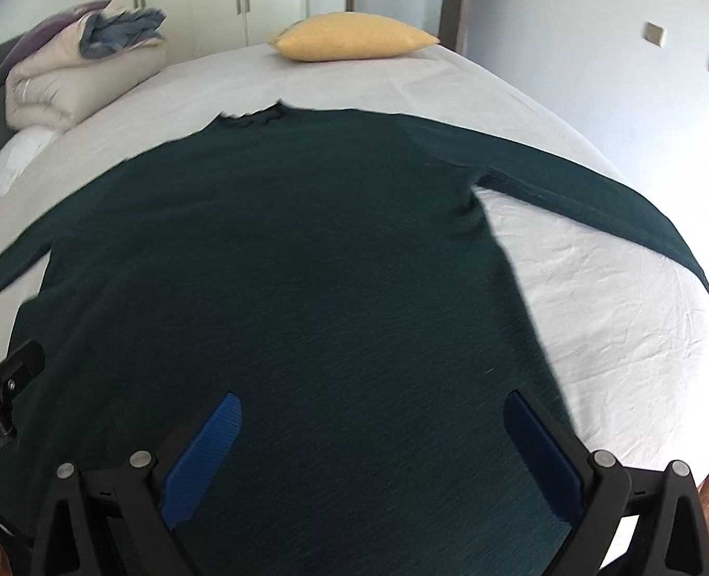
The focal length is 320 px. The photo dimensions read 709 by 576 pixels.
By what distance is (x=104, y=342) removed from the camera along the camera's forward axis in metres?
0.181

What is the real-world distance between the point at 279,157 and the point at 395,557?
1.091 feet

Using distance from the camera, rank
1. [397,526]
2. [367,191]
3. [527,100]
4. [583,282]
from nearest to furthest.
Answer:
1. [397,526]
2. [583,282]
3. [367,191]
4. [527,100]

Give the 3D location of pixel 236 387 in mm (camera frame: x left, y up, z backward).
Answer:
(68, -56, -168)

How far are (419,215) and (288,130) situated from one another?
203mm

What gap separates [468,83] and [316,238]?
534 mm

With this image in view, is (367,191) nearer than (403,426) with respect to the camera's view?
No

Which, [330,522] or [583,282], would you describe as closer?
[330,522]

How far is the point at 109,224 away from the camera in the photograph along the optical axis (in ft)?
0.878

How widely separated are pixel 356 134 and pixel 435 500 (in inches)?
13.45

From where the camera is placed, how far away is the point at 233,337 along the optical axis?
185mm

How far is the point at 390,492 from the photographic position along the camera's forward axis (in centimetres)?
13.4

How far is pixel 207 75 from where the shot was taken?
0.725 metres

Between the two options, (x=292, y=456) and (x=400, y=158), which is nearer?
(x=292, y=456)

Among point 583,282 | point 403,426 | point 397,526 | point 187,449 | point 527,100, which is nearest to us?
point 187,449

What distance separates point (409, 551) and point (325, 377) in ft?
0.345

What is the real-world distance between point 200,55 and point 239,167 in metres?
2.264

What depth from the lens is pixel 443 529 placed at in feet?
0.391

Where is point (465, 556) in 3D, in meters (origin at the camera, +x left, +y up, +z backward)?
(-0.052, -0.131, -0.108)

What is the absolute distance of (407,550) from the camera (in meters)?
0.113

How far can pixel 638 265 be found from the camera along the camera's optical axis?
223 millimetres

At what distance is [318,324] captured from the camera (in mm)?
190

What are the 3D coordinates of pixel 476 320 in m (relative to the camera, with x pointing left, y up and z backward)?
(-0.077, -0.020, -0.191)
